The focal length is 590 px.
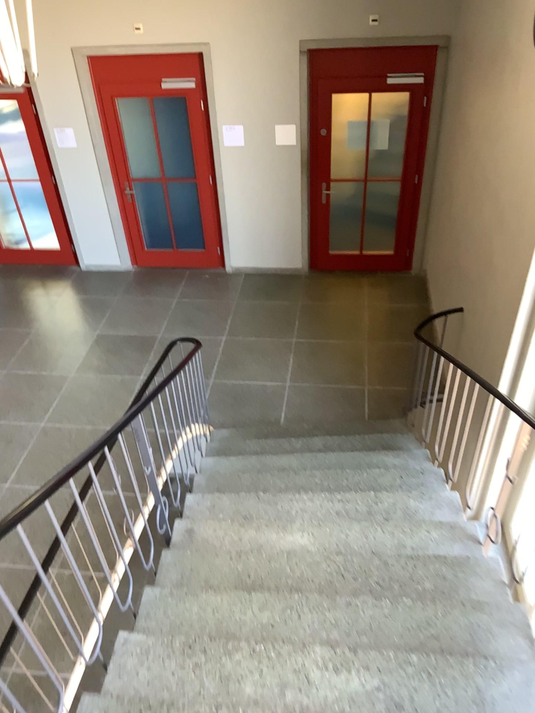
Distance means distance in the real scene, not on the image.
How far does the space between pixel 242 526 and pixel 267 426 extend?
161cm

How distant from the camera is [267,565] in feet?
9.39

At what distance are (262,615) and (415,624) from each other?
626 millimetres

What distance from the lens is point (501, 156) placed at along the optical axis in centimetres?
362

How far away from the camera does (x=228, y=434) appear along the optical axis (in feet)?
15.5

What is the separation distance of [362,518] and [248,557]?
0.71m

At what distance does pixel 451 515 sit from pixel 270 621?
1365 millimetres

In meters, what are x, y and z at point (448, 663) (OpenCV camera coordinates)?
(0.66, 1.13, 2.15)

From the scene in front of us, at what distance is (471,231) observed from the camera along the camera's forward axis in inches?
169

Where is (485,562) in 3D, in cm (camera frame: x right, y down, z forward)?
(105, 103, 285)

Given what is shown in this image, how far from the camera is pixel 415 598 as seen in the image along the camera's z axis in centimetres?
260

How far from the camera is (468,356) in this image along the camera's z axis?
4250 millimetres

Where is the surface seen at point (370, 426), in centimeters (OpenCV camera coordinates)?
(85, 63, 486)

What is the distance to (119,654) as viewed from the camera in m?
2.19

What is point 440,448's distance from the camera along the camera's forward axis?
12.6 ft

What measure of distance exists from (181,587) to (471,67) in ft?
13.8

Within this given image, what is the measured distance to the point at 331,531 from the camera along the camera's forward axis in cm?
313
